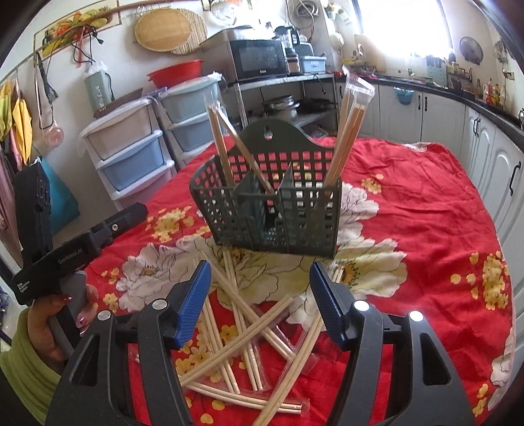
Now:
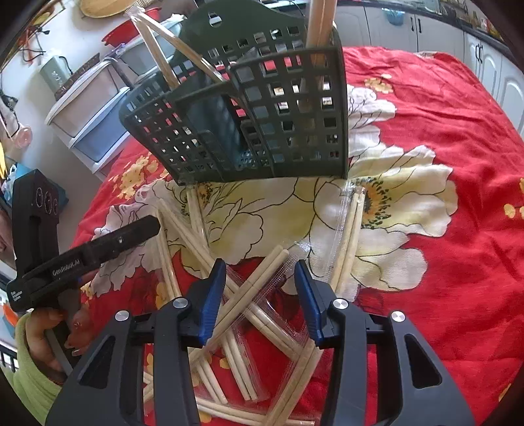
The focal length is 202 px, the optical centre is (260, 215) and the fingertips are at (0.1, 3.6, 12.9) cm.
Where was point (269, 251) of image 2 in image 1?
[281, 298]
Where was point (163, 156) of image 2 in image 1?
[213, 224]
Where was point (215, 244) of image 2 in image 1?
[244, 290]
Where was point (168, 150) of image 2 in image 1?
[218, 221]
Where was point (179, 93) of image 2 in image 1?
[240, 190]
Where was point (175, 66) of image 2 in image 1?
[231, 156]
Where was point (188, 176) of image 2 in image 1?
[226, 240]
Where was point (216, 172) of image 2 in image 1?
[249, 243]
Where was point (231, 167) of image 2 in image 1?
[260, 241]
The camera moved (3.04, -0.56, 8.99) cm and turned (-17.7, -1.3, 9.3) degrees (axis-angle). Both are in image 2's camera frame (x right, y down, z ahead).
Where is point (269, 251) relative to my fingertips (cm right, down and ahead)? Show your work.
Same point in image 1: (281, 298)
Lens distortion: too large to triangulate
Estimated depth ≈ 13.6 cm
Right of the camera = (x - centre x) × depth / focal length = (269 - 260) × 13.6 / 202 = 0.6 cm
Down from the camera = (y - centre y) × depth / focal length = (251 - 215) × 13.6 / 202 = 2.4 cm
From the fingertips = (right, down, depth) - fingertips = (0.6, 2.4, 13.6) - (0.1, 3.6, 12.9) = (0.5, -1.2, 0.7) cm
If I closed now, would that point be between the fingertips? maybe
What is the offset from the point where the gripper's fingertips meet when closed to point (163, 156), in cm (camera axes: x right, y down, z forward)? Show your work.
Same point in image 1: (213, 224)
Lens distortion: too large to triangulate
Estimated depth ≈ 17.1 cm
Right of the camera ≈ -9.2 cm
Down from the camera ≈ -5.7 cm
From the fingertips = (right, down, depth) - fingertips = (-9.2, -5.7, 17.1) - (0.1, 3.6, 12.9) = (-9.3, -9.3, 4.2) cm
If I closed now, would that point be between the fingertips? no
